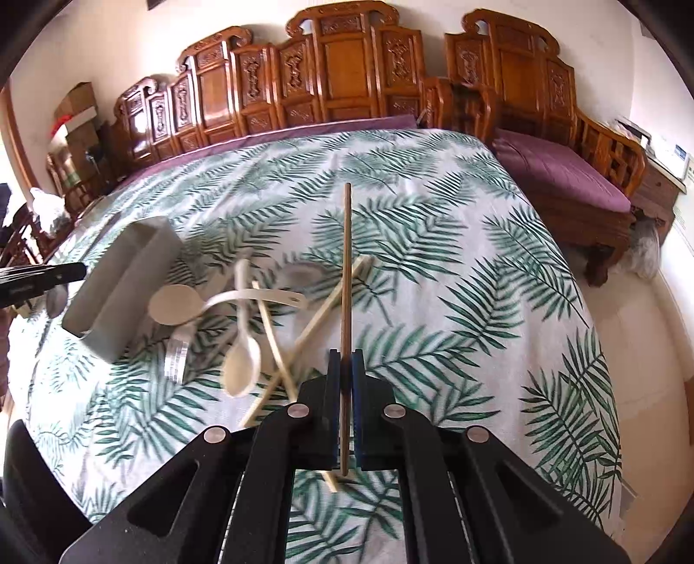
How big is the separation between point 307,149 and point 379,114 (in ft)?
2.400

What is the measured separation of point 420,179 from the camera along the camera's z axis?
0.367 metres

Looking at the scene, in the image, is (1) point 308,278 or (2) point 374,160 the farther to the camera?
(2) point 374,160

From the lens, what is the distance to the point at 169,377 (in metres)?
0.199

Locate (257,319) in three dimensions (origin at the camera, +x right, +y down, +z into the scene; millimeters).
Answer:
(-80, 25, 233)

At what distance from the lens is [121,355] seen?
218mm

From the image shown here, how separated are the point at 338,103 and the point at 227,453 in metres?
1.292

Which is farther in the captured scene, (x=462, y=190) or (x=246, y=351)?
(x=462, y=190)

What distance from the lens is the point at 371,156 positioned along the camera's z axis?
43.7cm

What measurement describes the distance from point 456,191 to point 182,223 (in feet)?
1.427

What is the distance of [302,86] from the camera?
3.130ft

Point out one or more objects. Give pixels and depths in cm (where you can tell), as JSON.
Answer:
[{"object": "metal fork", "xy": [178, 355], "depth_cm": 19.9}, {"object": "dark wooden chopstick", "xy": [347, 260]}, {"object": "palm-leaf tablecloth", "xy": [456, 303], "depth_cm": 21.9}]

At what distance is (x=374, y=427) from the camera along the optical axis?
76 millimetres

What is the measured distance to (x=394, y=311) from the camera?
8.76 inches

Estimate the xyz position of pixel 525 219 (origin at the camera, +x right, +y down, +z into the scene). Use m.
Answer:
(0.240, -0.097, 0.288)

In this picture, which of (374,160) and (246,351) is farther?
(374,160)

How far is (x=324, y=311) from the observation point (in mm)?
227

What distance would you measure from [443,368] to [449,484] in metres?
0.143
